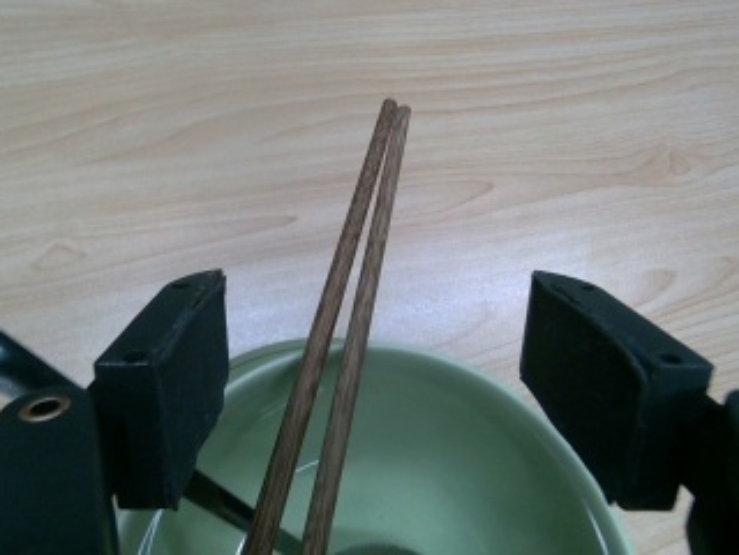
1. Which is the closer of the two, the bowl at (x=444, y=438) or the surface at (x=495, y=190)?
the bowl at (x=444, y=438)
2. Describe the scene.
A pair of brown chopsticks rests in a green bowl on a light wood-grain surface. The black jaws of a gripper are open on either side, and a dark, thin handle-like object also reaches into the bowl from the left.
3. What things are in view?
In view are a green bowl, brown chopsticks, a dark thin handle-like object, black gripper jaws and a light wood-grain surface.
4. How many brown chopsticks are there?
There are two brown chopsticks.
